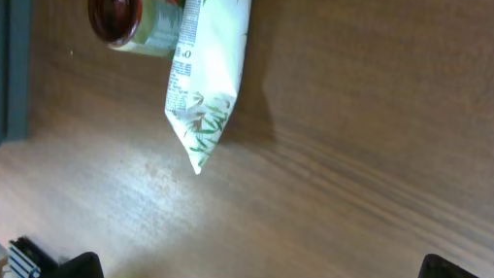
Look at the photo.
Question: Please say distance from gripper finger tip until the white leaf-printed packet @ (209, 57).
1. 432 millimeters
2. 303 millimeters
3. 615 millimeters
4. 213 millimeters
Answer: 4

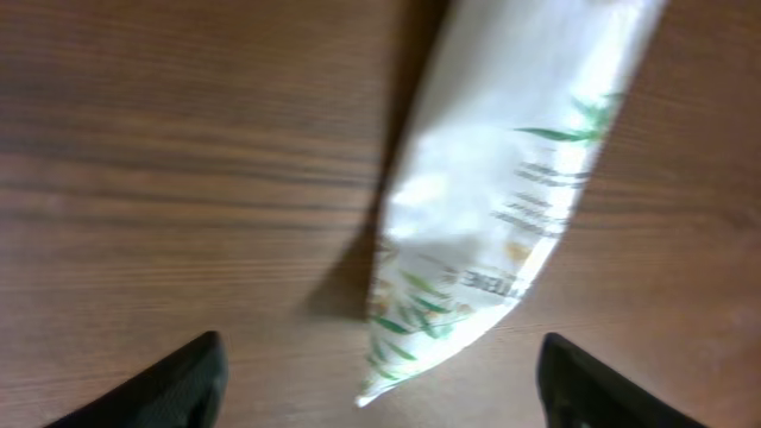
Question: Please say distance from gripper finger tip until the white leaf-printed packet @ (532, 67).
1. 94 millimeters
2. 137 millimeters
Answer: 1

